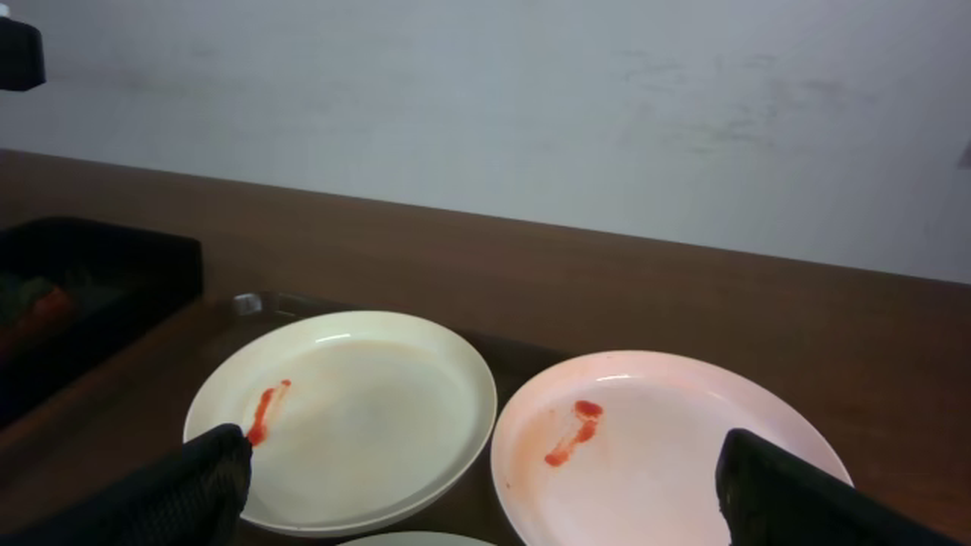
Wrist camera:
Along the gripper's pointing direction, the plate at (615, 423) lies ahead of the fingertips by 175 mm.
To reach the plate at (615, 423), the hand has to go right.
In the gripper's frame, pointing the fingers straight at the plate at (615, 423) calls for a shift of 85 mm right and 149 mm down.
